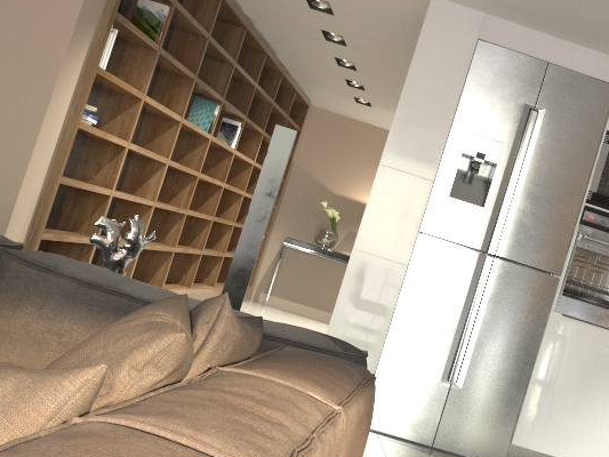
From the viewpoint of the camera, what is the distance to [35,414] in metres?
1.35

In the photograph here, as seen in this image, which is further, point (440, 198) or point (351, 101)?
point (351, 101)

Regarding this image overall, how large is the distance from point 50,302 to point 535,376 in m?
3.67

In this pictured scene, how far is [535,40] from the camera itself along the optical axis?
5758 mm

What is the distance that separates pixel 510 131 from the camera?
5.75 meters

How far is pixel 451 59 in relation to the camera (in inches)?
227

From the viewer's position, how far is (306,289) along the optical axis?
489 inches

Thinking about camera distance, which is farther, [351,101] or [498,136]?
[351,101]

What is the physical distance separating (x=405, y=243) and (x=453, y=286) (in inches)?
14.6

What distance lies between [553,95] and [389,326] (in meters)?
1.65

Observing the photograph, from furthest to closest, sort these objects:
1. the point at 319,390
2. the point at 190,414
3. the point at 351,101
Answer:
the point at 351,101
the point at 319,390
the point at 190,414

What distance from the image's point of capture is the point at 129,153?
24.3ft

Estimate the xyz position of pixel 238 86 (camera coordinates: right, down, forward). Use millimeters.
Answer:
(-594, -1299, 9266)

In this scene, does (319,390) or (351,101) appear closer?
(319,390)

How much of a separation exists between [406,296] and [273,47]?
412cm

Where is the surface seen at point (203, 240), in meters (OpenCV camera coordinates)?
(-0.89, 0.11, 9.24)

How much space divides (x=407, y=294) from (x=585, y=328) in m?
1.07

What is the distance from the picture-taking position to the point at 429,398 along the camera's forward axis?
5.74 metres

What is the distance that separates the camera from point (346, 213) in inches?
489

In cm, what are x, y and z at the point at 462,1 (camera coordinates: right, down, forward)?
(91, -130, 568)

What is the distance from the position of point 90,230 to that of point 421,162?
218 cm

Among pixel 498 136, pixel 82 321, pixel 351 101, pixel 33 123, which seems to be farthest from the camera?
pixel 351 101

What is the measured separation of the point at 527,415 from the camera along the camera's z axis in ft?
18.9
